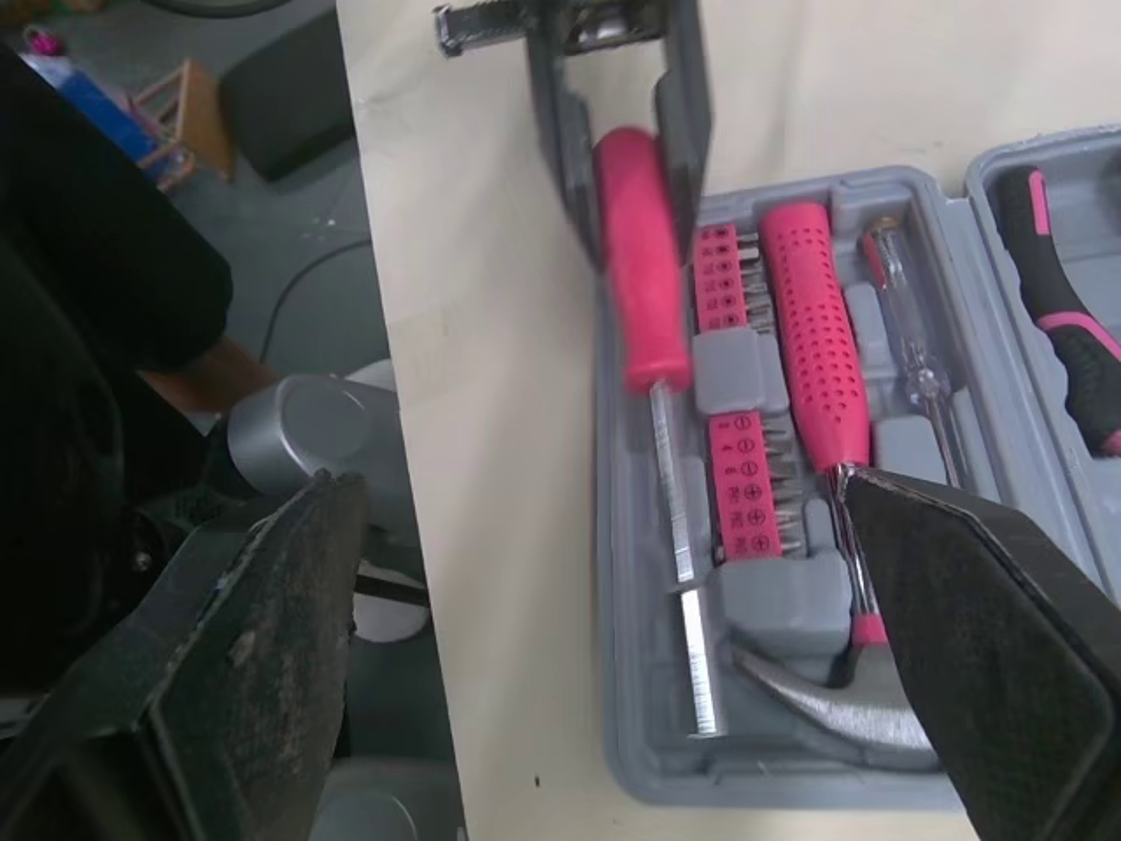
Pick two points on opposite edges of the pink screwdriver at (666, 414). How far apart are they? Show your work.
Actual span ≈ 17.6 cm
Endpoints: (622, 128), (716, 734)
Apparent span = √((716 - 622)² + (734 - 128)²) = 613 px
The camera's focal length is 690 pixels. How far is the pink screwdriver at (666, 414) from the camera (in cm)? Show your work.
Depth = focal length · actual span / apparent span = 690 · 17.6 / 613 = 19.8 cm
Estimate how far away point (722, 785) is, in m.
0.179
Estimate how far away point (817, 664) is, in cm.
19.3
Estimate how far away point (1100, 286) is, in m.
0.211
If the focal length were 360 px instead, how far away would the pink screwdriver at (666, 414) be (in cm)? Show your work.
Depth = focal length · actual span / apparent span = 360 · 17.6 / 613 = 10.3 cm
